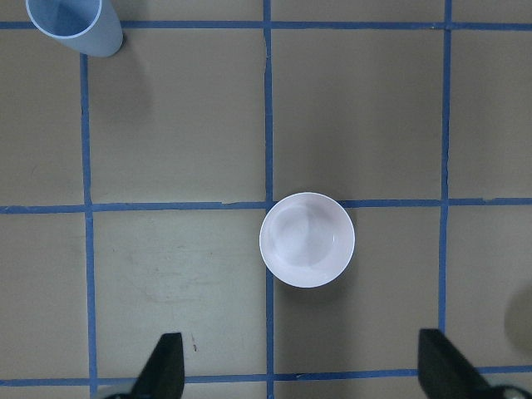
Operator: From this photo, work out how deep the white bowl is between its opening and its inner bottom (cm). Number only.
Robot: 4
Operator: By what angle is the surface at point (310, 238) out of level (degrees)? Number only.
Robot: 2
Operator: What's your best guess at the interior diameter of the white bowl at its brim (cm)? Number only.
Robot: 11
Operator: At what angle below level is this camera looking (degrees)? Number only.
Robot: 87
